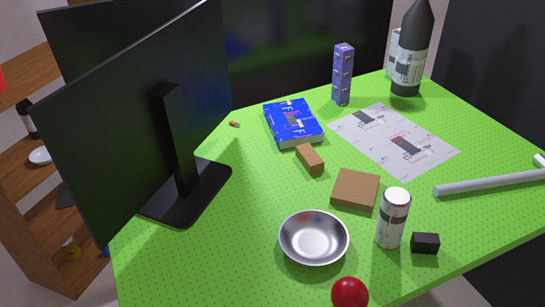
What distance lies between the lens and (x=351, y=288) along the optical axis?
67.4cm

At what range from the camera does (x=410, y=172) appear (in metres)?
0.983

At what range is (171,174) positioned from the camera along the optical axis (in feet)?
2.939

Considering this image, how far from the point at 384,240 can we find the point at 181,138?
467mm

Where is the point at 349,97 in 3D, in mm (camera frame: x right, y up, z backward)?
(235, 170, -1218)

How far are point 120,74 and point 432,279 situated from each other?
0.678 metres

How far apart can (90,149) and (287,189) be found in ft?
1.492

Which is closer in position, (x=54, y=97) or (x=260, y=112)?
(x=54, y=97)

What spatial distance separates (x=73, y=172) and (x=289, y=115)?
0.636m

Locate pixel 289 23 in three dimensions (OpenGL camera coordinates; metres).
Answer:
(0.055, 0.412, -1.269)

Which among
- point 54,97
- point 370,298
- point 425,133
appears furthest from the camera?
point 425,133

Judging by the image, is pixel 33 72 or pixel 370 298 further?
pixel 33 72

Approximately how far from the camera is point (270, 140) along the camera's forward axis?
1103mm

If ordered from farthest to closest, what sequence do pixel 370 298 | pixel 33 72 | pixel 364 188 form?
1. pixel 33 72
2. pixel 364 188
3. pixel 370 298

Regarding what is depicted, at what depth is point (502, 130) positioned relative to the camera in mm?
1100

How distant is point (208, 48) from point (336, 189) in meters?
0.434

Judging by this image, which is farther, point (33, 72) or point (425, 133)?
point (33, 72)

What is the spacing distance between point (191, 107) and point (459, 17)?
0.979 metres

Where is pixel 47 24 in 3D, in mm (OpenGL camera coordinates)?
(-555, 317, -984)

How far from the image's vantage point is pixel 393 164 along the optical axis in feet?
3.307

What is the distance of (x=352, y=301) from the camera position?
0.666 metres

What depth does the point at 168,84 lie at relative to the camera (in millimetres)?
798

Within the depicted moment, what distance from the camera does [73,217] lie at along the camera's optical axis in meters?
1.644
